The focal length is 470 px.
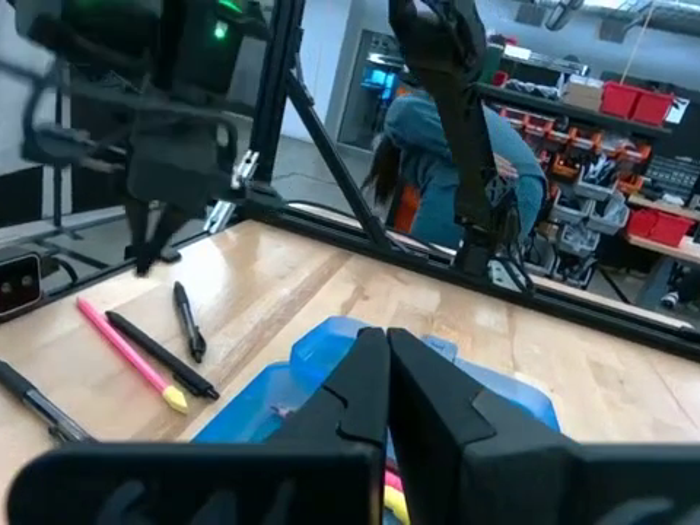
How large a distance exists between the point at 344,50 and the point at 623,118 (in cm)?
318.7

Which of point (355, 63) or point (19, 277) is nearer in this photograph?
point (19, 277)

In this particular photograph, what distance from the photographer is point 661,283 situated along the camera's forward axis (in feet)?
6.70

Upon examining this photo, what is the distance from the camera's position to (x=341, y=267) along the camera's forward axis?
0.66 meters

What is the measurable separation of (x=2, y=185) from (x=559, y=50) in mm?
4103

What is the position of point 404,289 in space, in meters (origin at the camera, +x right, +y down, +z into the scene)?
(0.073, 0.036, 0.639)

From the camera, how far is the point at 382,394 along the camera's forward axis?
0.240 feet

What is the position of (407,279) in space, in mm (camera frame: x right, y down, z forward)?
(81, 24, 677)

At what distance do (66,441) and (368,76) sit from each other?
15.280 feet

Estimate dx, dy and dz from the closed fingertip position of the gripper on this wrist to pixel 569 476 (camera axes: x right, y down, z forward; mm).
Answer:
(9, -3, -74)

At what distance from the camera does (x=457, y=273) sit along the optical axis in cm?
70.1

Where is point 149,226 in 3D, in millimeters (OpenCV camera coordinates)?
(-153, -27, 357)

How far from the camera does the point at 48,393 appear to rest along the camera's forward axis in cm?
31.3

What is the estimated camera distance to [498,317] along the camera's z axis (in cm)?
62.3

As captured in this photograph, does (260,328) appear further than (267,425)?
Yes

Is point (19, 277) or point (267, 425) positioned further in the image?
point (19, 277)

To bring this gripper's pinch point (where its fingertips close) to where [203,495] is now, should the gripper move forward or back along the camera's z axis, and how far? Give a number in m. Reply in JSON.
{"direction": "back", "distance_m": 0.074}

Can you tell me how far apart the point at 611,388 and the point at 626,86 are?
5.811 feet

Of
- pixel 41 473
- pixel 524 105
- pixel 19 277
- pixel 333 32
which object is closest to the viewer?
pixel 41 473

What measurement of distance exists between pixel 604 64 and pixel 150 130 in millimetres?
4522

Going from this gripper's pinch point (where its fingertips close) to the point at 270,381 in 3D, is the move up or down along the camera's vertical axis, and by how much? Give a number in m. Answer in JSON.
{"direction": "down", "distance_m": 0.065}

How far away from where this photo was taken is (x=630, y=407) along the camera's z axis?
48.7 centimetres

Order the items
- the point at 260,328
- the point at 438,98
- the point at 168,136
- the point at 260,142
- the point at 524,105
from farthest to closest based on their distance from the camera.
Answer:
1. the point at 524,105
2. the point at 260,142
3. the point at 438,98
4. the point at 260,328
5. the point at 168,136

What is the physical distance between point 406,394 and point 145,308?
41.2 centimetres

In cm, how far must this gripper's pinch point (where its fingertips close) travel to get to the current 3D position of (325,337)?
33.6

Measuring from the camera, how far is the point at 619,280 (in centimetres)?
217.3

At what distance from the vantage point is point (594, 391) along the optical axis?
501mm
